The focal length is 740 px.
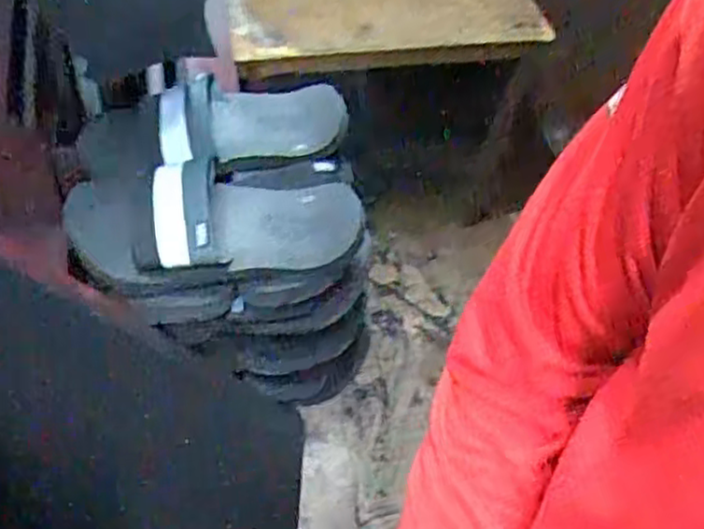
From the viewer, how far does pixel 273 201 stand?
2.173 ft

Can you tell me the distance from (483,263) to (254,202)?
116.0 cm

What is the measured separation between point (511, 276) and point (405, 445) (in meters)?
1.11

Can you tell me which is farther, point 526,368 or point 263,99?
point 263,99

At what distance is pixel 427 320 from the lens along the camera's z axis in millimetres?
1666

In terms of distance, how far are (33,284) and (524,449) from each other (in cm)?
40.3

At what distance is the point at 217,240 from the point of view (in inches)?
24.28

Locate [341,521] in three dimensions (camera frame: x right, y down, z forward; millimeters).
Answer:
(-20, 474, 1364)

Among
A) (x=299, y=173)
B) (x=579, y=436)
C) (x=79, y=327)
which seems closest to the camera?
(x=579, y=436)

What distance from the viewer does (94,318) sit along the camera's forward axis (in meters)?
0.61

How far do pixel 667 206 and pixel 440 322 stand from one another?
1.39 metres

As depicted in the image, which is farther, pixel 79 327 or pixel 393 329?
pixel 393 329

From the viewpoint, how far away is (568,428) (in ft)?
1.31

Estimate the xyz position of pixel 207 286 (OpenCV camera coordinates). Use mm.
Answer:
(-121, 18, 619)

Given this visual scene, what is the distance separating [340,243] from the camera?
64.4 cm

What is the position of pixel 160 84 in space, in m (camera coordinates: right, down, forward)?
(-0.187, -0.175, 0.720)

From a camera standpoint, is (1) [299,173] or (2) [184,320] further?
(1) [299,173]

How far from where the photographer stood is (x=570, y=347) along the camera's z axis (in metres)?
0.38

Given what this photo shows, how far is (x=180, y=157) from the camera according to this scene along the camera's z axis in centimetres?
66.5

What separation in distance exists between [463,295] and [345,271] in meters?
1.10

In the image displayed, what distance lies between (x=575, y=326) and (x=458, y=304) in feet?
4.49

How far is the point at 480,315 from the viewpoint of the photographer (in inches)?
16.45

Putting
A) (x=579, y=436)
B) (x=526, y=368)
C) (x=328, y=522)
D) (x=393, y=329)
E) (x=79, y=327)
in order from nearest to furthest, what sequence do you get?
(x=579, y=436) < (x=526, y=368) < (x=79, y=327) < (x=328, y=522) < (x=393, y=329)
